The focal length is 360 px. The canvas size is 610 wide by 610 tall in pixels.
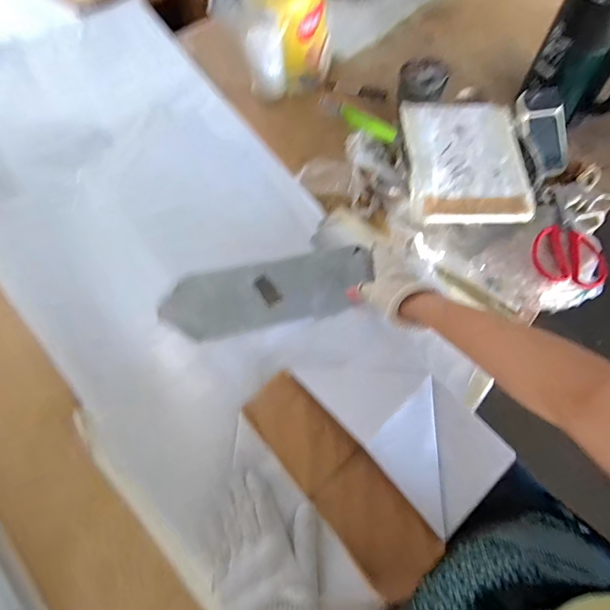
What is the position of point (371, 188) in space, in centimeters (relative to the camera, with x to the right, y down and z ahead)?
(11.0, -19.0, 57.7)

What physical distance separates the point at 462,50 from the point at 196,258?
0.763 metres

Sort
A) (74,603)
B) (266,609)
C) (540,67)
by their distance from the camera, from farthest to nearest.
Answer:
(540,67) > (74,603) > (266,609)

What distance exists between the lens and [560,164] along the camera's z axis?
1.901 feet

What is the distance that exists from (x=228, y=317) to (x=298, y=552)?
0.290 meters

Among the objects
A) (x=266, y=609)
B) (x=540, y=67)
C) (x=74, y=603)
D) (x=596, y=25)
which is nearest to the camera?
(x=266, y=609)

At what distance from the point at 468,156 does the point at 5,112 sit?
2.412ft

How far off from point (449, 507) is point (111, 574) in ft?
1.262

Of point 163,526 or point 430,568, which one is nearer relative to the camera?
point 430,568

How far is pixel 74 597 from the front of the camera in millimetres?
403

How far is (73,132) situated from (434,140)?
0.581 metres

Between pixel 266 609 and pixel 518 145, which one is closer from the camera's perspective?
pixel 266 609

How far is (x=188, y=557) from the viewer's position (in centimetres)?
40.6

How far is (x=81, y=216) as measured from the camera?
0.529 m

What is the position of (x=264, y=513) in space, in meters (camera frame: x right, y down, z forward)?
(-0.044, 0.236, 0.412)

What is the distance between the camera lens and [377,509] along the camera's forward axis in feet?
1.366

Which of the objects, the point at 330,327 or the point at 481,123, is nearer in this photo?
the point at 330,327

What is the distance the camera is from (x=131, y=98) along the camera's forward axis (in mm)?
655

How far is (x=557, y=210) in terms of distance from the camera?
19.68 inches

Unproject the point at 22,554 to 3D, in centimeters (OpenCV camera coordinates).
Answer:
(-30.5, 27.2, 41.7)

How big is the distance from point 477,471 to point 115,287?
20.06 inches

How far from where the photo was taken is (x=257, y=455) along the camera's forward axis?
444mm

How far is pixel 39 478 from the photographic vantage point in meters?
0.454
